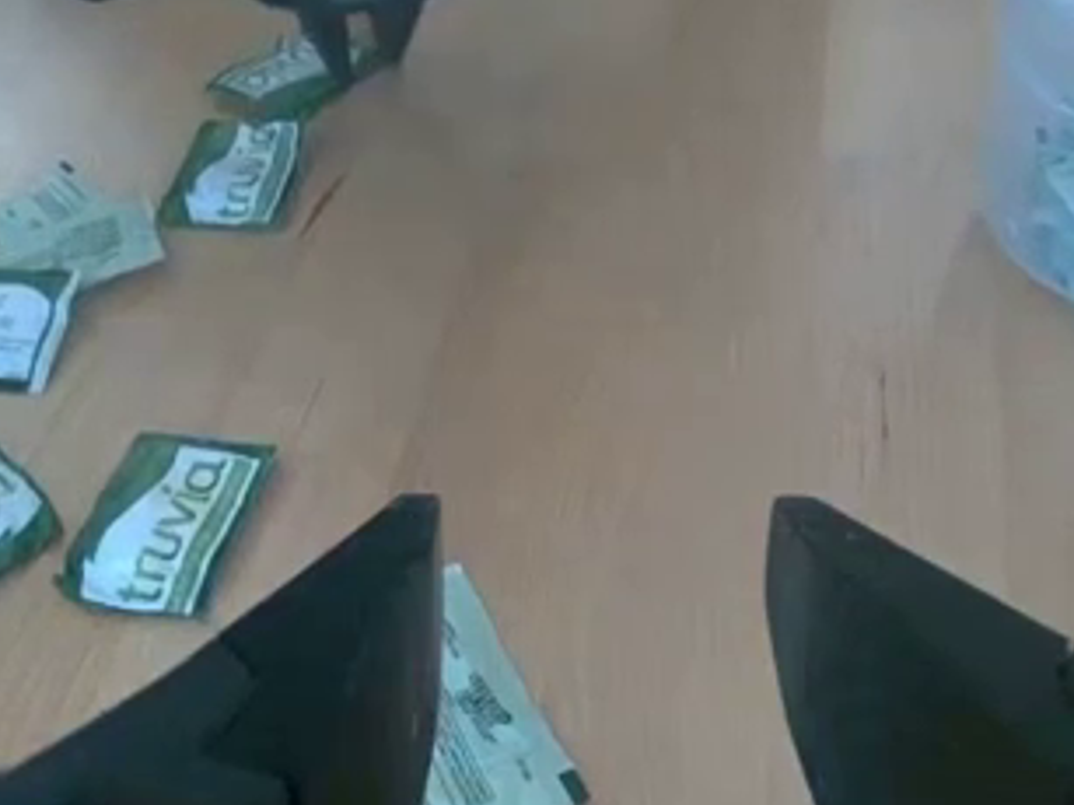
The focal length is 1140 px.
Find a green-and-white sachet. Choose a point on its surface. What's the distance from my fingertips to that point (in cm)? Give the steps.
Where the fingertips would meet: at (604, 583), depth ≈ 10.9 cm
Green-and-white sachet: at (183, 491), depth ≈ 27.4 cm
Ahead = object depth - fingertip depth = 27.4 - 10.9 = 16.5 cm
Right of the fingertips ≈ -8.5 cm
Down from the fingertips ≈ 0.6 cm
Total distance = sqrt(ahead^2 + right^2 + down^2) = sqrt(16.5^2 + (-8.5)^2 + 0.6^2) = 18.6 cm
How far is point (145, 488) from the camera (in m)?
0.28
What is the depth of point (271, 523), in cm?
26.9
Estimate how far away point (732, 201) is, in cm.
33.2
